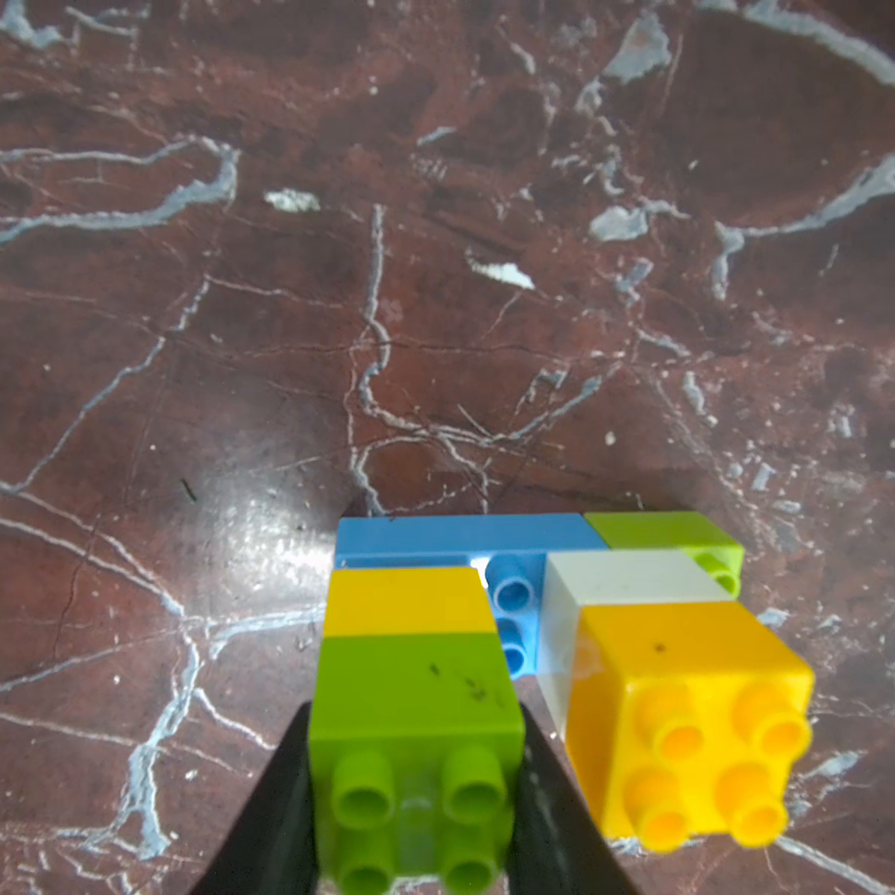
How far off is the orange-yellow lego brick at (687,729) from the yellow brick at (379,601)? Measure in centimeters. 5.6 cm
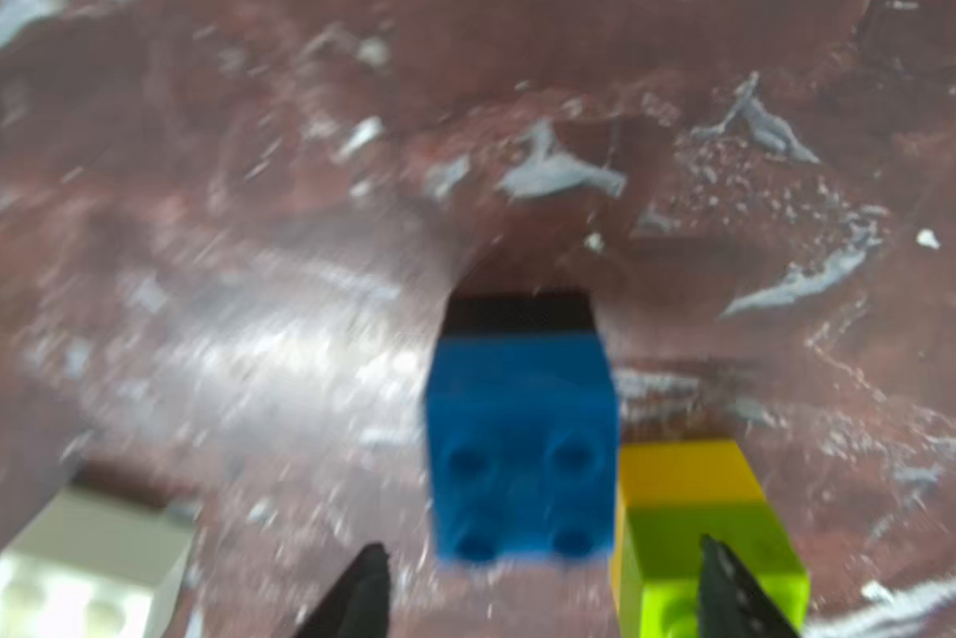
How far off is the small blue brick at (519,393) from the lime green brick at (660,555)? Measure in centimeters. 4.8 cm
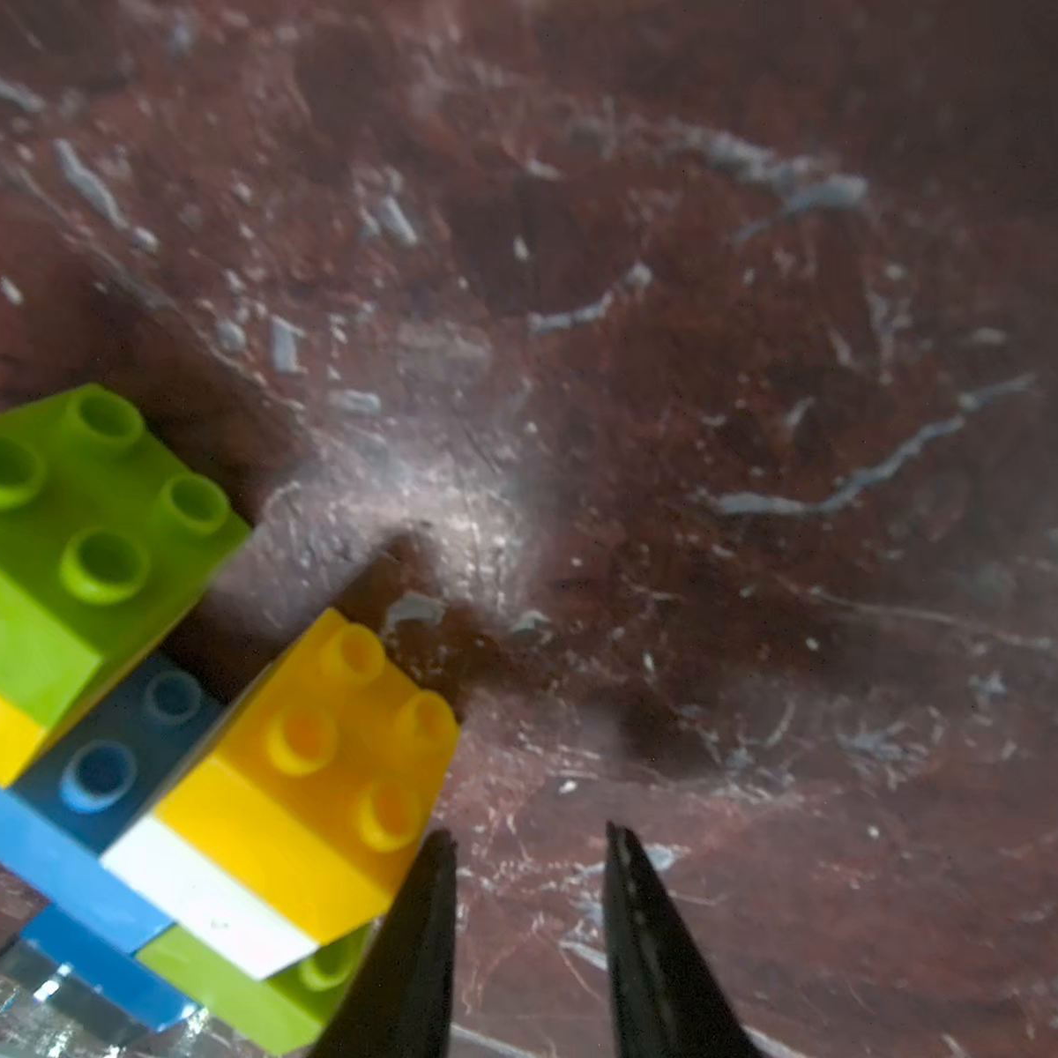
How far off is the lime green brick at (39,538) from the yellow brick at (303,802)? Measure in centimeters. 4.5 cm
